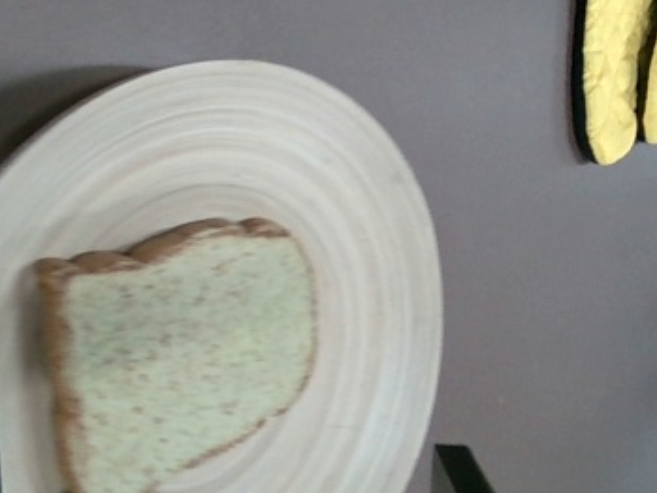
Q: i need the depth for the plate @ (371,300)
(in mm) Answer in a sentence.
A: It's about 430 mm away.
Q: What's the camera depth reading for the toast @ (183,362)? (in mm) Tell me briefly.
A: 331 mm from the camera.
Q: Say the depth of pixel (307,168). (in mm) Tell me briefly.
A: Maybe 373 mm.
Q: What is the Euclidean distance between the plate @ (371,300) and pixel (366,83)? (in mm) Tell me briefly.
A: About 129 mm apart.
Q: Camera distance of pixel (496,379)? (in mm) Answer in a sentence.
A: I'd estimate 595 mm.
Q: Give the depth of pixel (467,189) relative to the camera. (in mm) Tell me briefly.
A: About 531 mm from the camera.
